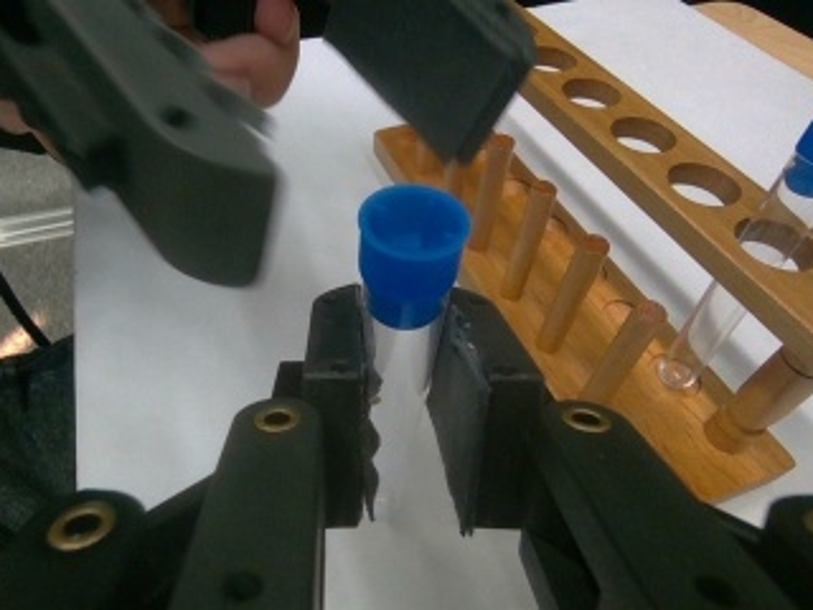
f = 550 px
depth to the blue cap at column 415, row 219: 7 cm.
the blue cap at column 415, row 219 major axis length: 2 cm.
